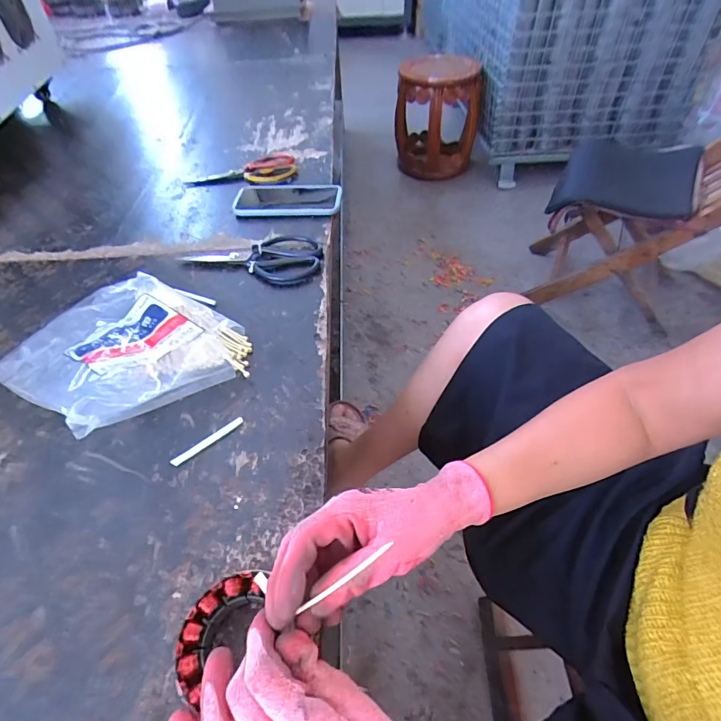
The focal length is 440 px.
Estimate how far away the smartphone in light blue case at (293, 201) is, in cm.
71.7
